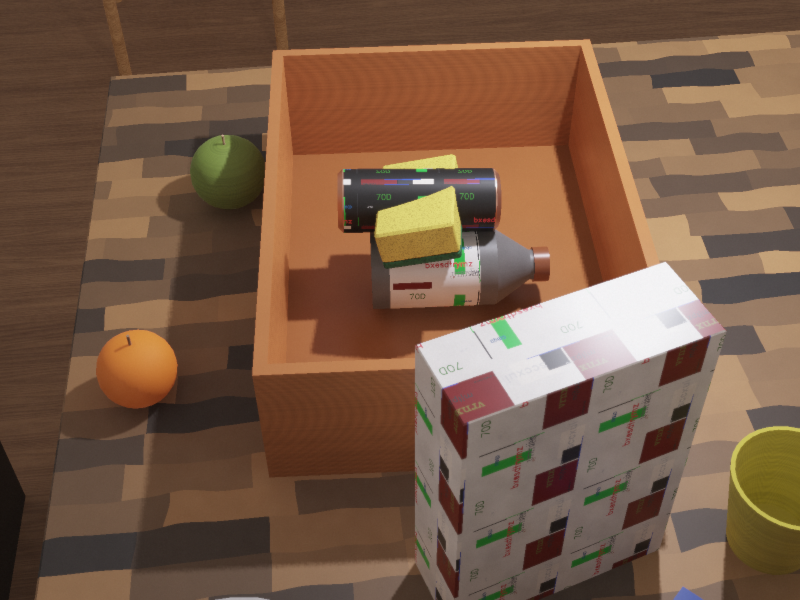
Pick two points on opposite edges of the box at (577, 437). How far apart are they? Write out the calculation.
Physical span ≈ 19.1 cm
Edges: (415, 492), (706, 395)
Span in the image = √((706 - 415)² + (492 - 395)²) = 307 px
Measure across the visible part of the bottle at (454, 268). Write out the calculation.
Physical span ≈ 15.2 cm
Edges: (371, 271), (549, 265)
Span in the image = √((549 - 371)² + (271 - 265)²) = 178 px
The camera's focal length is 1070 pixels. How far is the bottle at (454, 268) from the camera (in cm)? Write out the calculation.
Distance from the camera = focal length × physical span / span in the image = 1070 × 15.2 / 178 = 91.4 cm
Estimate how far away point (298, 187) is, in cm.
105.1
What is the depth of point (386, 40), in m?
2.684
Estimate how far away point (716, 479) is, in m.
0.812
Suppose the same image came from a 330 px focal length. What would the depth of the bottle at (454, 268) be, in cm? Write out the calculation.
Distance from the camera = focal length × physical span / span in the image = 330 × 15.2 / 178 = 28.2 cm
